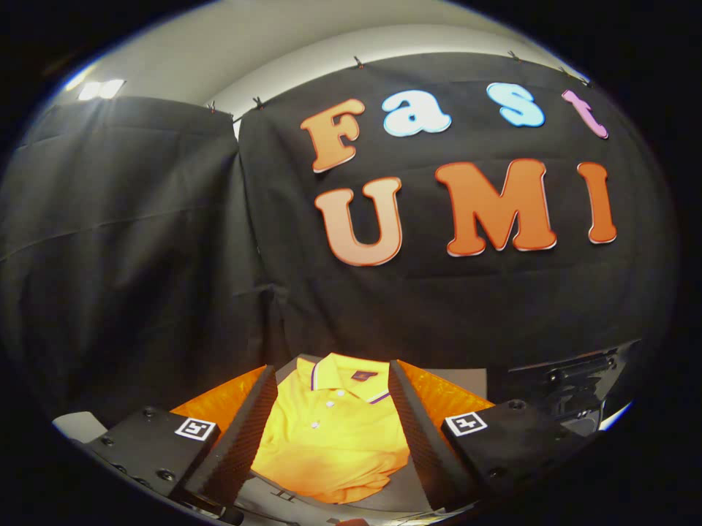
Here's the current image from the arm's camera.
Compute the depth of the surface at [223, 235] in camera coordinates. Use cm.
approx. 74.1 centimeters
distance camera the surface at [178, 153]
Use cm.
approx. 55.5 centimeters
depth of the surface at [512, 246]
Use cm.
approx. 60.2 centimeters
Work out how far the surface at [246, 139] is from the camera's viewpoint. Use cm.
approx. 85.1 centimeters
